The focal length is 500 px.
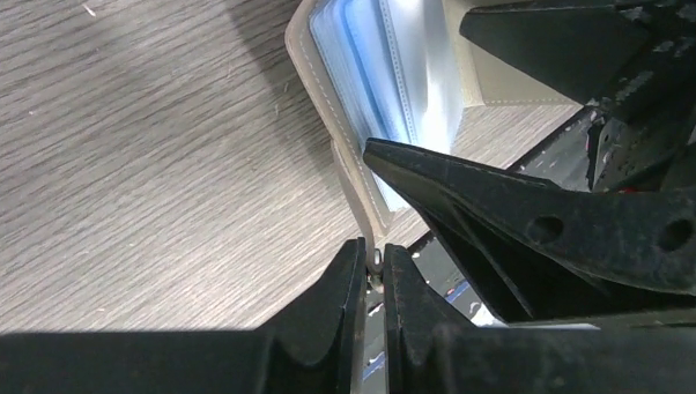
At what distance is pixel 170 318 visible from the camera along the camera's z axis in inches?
8.06

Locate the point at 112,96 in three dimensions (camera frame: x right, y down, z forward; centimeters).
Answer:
(-7.1, -3.1, 15.5)

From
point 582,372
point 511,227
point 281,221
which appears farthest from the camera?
point 281,221

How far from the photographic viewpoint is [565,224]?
0.116 metres

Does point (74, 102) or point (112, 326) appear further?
point (112, 326)

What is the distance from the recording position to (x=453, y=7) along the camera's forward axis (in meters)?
0.209

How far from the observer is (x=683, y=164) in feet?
0.428

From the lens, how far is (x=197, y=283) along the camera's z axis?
0.205 metres

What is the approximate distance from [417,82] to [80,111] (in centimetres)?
10.9

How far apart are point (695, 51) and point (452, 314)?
0.131 meters

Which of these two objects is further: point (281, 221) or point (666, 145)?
point (281, 221)

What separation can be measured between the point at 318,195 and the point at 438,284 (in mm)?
133

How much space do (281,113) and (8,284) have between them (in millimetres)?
105

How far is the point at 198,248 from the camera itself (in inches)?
7.80

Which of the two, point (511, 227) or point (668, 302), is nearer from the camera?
point (668, 302)

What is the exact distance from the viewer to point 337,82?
16.4 cm

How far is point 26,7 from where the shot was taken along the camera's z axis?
0.438 feet

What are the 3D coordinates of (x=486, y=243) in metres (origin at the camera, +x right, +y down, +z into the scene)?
(0.043, 0.014, 0.153)

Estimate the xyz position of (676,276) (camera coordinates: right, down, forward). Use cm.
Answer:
(5.9, 1.4, 8.5)

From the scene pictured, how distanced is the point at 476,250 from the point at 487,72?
9.7 centimetres

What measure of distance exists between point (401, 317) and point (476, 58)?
6.65 inches

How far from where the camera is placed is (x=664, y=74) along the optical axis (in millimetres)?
164

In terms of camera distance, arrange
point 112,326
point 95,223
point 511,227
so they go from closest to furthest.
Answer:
point 511,227 < point 95,223 < point 112,326
